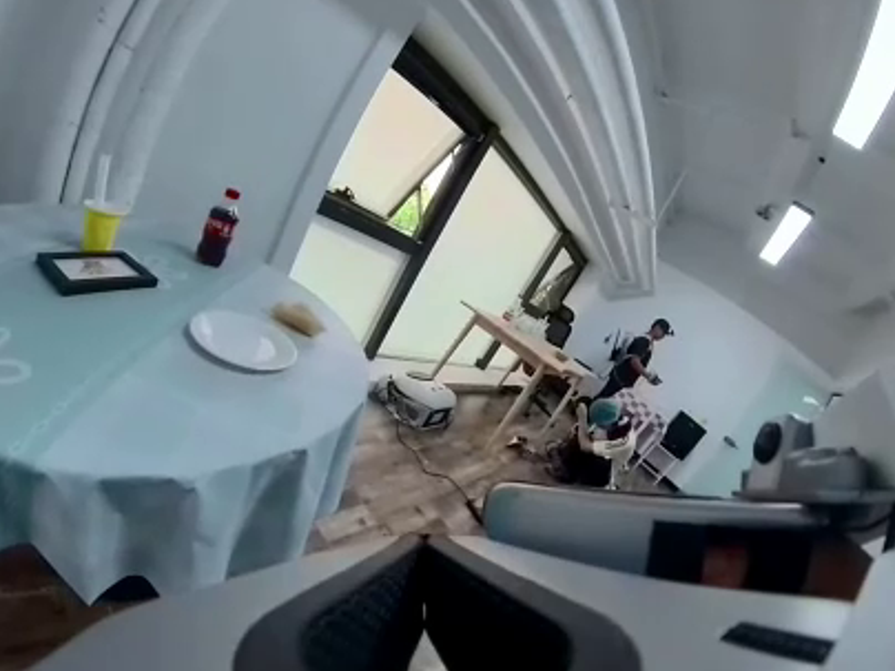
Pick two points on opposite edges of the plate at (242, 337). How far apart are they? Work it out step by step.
Physical span ≈ 15.1 cm
Opposite edges: (189, 329), (297, 356)
Span in pixels = √((297 - 189)² + (356 - 329)²) = 111 px
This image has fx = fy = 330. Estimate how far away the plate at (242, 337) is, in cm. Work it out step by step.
Depth = focal length × physical span / span in pixels = 330 × 15.1 / 111 = 44.9 cm
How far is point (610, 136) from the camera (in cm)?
144.3
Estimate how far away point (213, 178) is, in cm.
87.3
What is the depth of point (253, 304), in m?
0.57
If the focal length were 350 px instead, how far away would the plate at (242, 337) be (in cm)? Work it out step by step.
Depth = focal length × physical span / span in pixels = 350 × 15.1 / 111 = 47.6 cm
